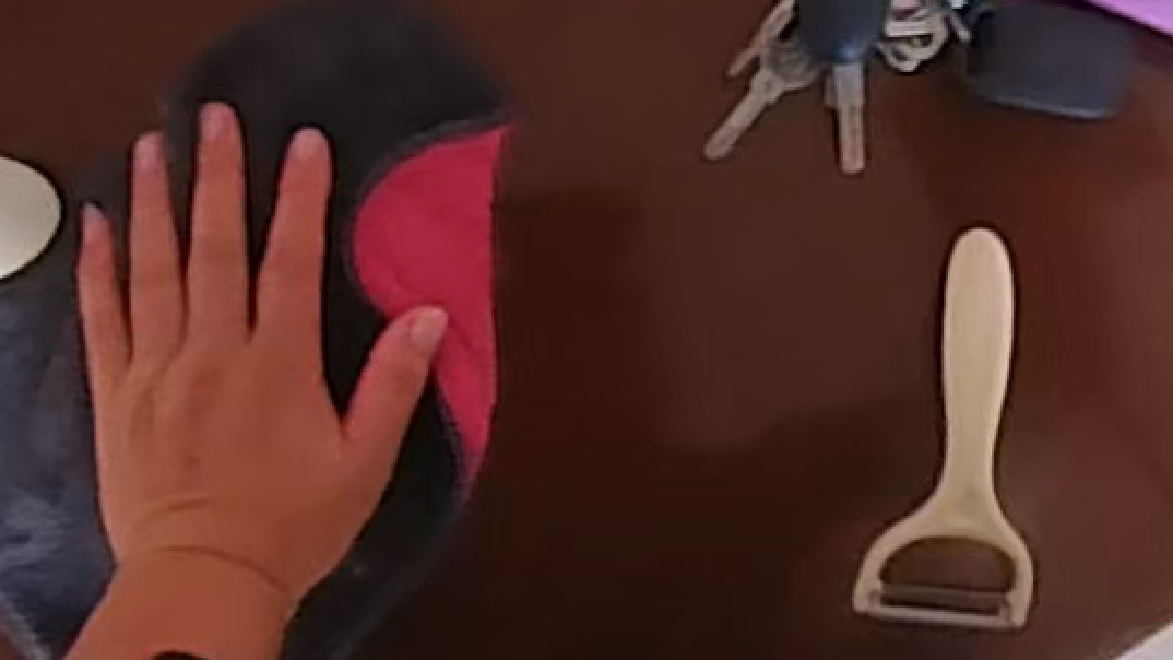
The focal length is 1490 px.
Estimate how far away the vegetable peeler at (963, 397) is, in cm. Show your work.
Opposite edges: (995, 230), (898, 623)
True size ≈ 13.8 cm
Size in pixels = √((995 − 898)² + (623 − 230)²) = 405 px
Depth = focal length × true size ÷ size in pixels = 1490 × 13.8 ÷ 405 = 50.8 cm
